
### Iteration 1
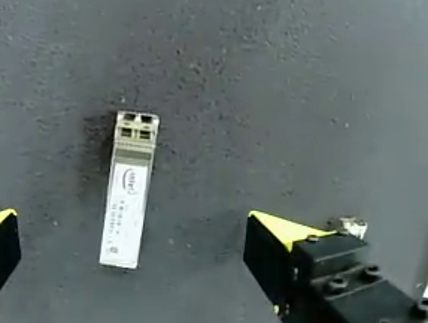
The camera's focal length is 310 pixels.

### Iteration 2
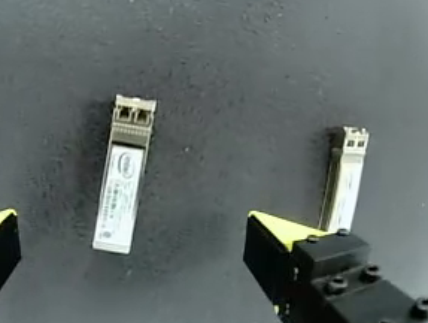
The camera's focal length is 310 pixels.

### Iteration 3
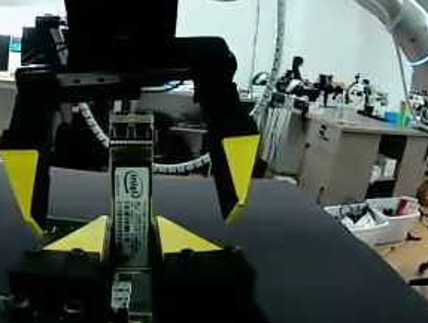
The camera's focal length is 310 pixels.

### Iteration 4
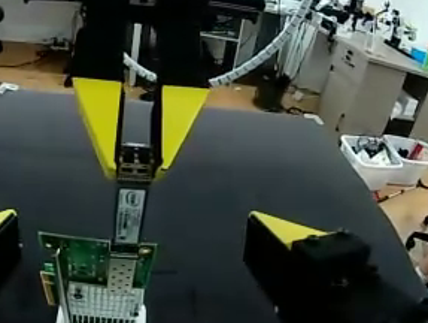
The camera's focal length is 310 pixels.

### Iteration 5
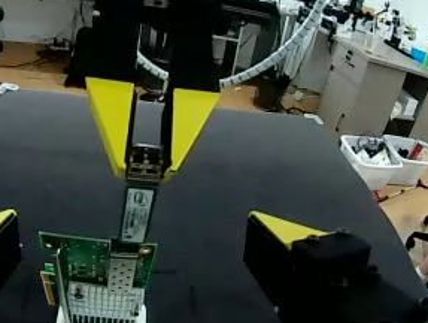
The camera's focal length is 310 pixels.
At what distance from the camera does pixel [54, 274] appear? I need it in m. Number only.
0.165
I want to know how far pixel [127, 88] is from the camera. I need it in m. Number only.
0.138
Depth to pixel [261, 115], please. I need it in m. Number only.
0.658
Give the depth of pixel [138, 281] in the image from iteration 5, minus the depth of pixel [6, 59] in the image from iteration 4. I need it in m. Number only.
-2.077
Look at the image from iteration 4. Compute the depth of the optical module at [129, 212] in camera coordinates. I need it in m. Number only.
0.142
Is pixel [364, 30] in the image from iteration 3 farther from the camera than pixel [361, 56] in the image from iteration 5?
yes
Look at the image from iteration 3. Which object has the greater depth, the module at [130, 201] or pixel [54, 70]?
pixel [54, 70]
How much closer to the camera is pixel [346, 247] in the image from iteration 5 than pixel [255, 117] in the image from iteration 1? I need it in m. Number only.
0.034
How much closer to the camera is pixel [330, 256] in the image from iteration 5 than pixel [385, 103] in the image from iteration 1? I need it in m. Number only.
0.054
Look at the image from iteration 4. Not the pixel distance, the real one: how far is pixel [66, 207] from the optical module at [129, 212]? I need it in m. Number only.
0.246
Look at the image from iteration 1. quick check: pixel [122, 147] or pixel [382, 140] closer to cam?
pixel [122, 147]
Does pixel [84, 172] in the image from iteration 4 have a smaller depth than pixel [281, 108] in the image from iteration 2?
no
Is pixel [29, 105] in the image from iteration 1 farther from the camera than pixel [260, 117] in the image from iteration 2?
no
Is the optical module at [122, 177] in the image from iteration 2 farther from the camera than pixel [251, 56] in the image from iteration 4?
no
